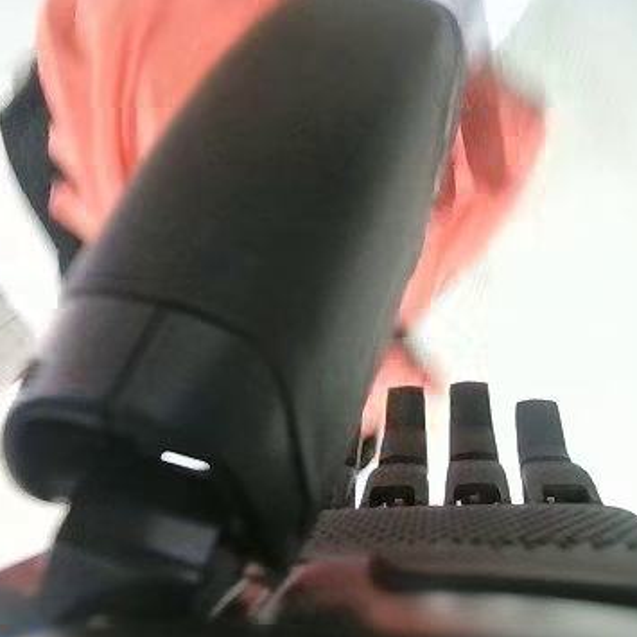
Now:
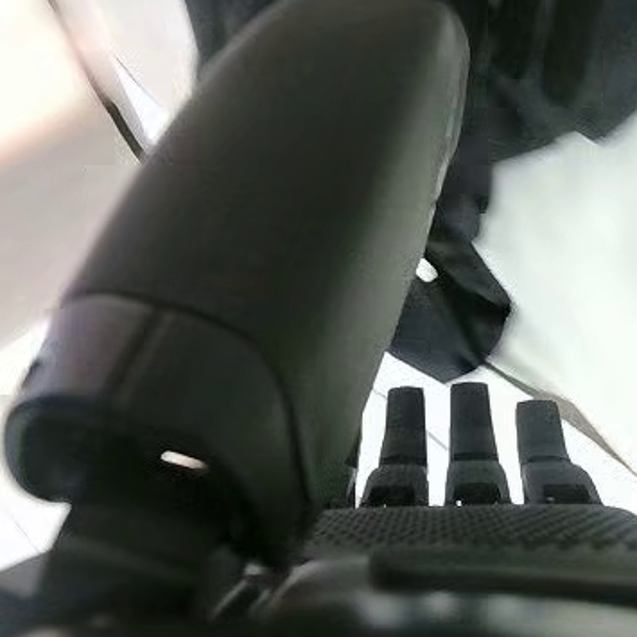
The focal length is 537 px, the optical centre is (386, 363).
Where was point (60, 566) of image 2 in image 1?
on the gripper
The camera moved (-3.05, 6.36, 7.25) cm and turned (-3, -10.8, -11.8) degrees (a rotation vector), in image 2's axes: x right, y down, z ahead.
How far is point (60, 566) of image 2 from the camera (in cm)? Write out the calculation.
In image 1: it moves with the camera, so can't triangulate
Estimated depth ≈ 5.3 cm
